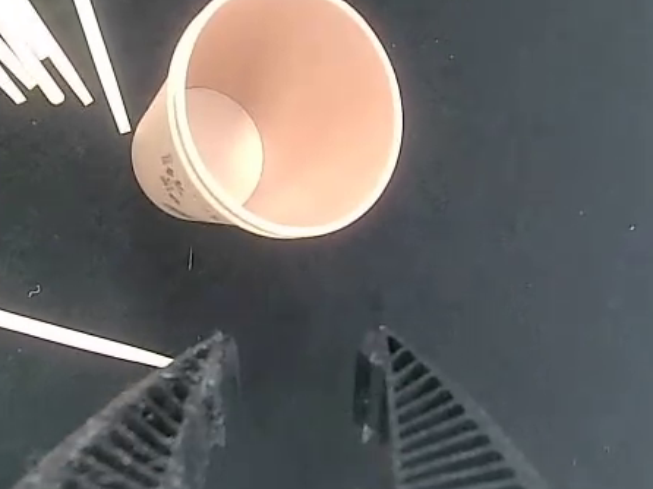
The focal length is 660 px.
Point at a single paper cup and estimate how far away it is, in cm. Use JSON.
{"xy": [284, 117], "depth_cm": 26.6}
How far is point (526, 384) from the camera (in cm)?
37.5
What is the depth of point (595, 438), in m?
0.401
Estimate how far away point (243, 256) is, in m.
0.294
